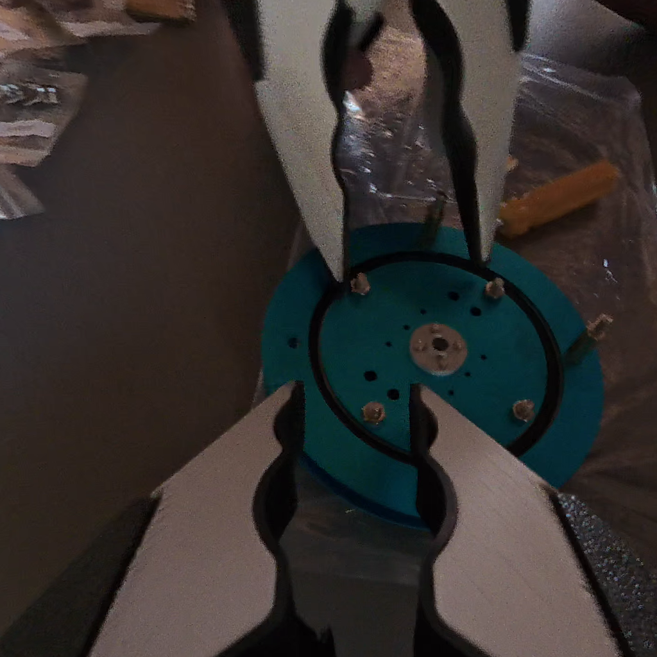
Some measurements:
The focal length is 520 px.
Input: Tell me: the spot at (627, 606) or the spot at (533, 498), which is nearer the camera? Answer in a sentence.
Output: Depth-wise, of the spot at (627, 606) and the spot at (533, 498), the nearer is the spot at (627, 606).
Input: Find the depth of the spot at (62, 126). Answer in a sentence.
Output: Along the camera's viewing axis, the spot at (62, 126) is 263 mm out.
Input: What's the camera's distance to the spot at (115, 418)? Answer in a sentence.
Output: The range from the camera to the spot at (115, 418) is 180 mm.
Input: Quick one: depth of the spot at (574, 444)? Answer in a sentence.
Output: Measured from the camera, the spot at (574, 444) is 157 mm away.
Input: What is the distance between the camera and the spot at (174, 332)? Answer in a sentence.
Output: The spot at (174, 332) is at a depth of 204 mm.
